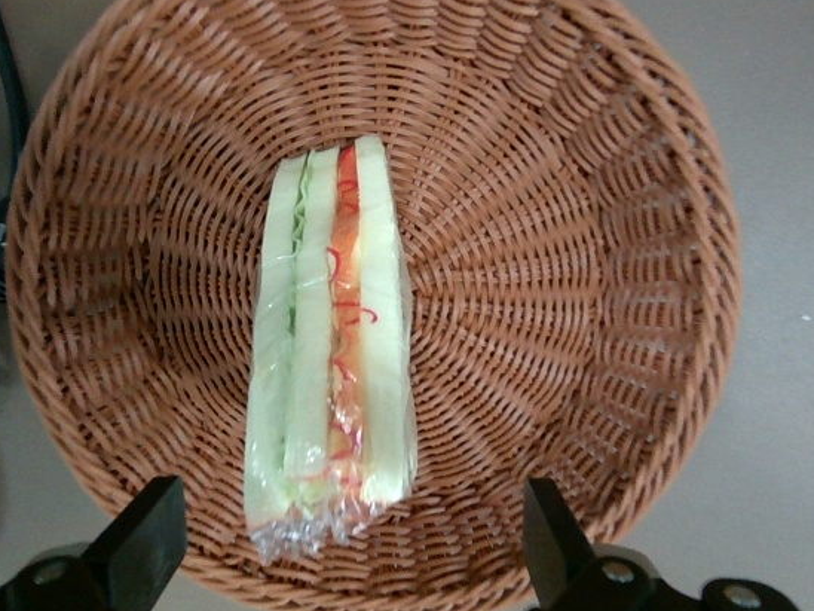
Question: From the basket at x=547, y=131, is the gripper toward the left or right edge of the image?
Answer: left

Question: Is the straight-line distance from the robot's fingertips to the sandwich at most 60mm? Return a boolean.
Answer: true

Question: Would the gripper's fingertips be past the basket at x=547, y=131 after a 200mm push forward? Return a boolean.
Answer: true

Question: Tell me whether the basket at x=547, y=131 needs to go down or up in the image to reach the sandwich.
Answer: down

